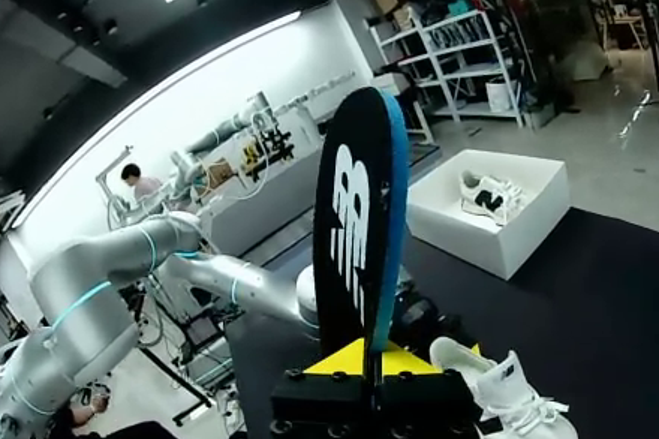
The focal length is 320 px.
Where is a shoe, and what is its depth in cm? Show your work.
Location: (490, 197)
Edge pixels: (482, 215), (497, 178)
Size in pixels = sqrt((497 - 482)^2 + (215 - 178)^2) = 40 px
Real size: about 11.3 cm
Depth = focal length * real size / size in pixels = 320 * 11.3 / 40 = 90.4 cm
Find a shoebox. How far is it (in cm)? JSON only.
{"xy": [493, 246], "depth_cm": 62.3}
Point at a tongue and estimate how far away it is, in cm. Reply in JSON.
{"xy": [503, 387], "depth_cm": 35.3}
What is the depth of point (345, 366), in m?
0.092
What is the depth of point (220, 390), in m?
1.777
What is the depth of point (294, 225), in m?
1.463
